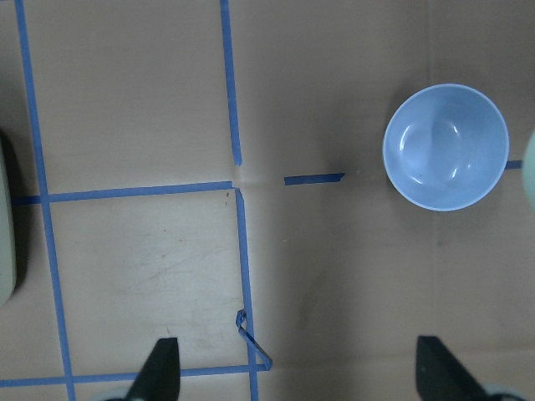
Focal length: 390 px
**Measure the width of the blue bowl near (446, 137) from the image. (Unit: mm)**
131mm

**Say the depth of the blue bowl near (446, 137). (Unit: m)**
0.458m

